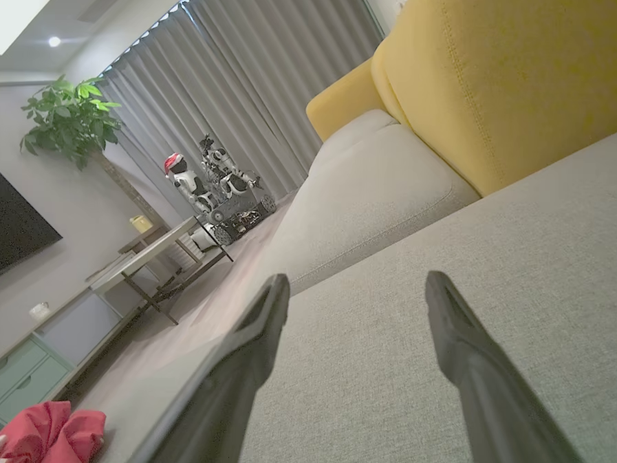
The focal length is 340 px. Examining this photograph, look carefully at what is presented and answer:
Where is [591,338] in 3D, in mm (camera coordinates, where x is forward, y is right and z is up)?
(182, 173, -66)

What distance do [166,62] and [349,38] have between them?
6.183ft

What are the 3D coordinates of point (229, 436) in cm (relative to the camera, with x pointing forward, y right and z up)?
(6.5, -1.5, -4.0)

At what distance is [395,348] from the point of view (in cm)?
27.5

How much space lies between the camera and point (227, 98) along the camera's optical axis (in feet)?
12.492

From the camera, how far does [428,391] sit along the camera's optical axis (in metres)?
0.223

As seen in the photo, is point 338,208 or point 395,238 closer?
point 395,238

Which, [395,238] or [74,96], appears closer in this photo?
[395,238]

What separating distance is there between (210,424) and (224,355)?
17 millimetres

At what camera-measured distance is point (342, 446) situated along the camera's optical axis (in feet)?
0.757

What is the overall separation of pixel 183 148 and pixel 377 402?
13.878 ft

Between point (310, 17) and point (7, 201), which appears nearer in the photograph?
point (7, 201)

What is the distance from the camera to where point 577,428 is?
0.496 feet

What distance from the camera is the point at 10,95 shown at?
325.9cm

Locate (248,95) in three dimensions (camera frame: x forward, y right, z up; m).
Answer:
(3.771, -0.614, 1.417)

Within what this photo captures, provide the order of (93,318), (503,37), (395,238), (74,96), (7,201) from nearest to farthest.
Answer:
(503,37), (395,238), (93,318), (7,201), (74,96)

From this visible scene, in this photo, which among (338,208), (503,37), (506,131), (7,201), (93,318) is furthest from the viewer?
(7,201)

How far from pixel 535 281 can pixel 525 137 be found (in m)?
0.333

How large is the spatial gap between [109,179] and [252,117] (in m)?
1.582

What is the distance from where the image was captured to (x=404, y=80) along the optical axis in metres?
0.920

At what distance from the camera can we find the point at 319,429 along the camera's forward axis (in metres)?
0.256

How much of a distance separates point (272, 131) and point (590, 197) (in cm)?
378.8

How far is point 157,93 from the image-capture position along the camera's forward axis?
390.8 cm
